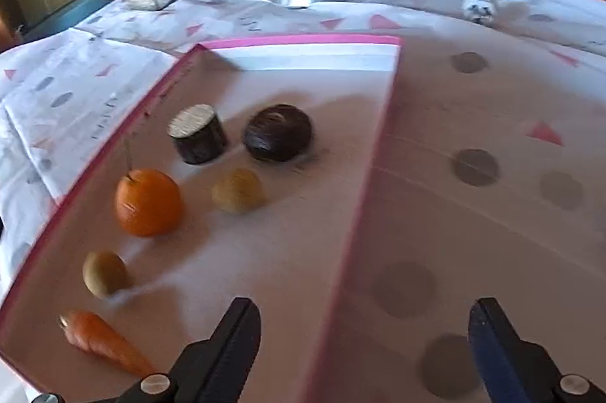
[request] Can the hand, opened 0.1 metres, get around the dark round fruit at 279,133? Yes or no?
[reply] Yes
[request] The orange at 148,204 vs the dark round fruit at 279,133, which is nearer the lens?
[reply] orange
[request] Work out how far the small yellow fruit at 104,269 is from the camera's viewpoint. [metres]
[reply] 0.18
